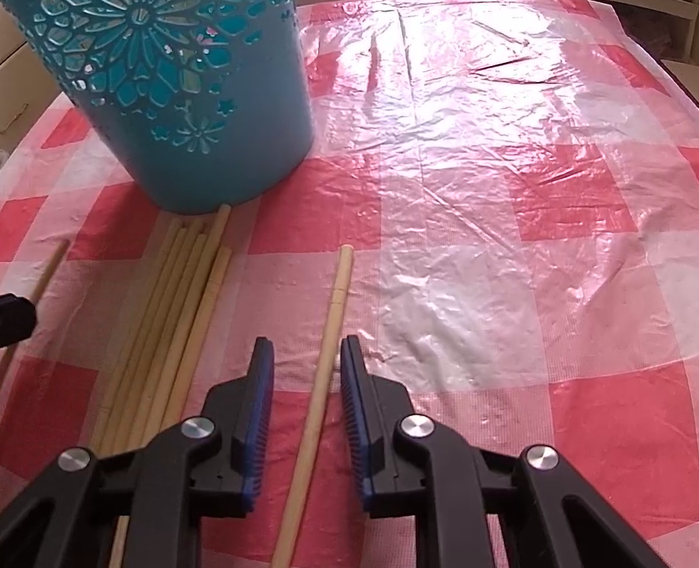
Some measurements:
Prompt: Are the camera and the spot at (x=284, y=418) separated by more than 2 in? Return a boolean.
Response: True

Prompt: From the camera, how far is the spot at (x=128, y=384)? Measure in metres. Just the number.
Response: 0.136

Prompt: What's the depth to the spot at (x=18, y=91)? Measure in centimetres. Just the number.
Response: 83.6

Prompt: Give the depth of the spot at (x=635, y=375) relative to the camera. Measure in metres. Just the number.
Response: 0.109

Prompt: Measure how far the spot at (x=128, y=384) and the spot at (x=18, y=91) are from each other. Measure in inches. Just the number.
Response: 51.8

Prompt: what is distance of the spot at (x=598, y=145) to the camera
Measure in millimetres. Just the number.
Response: 166

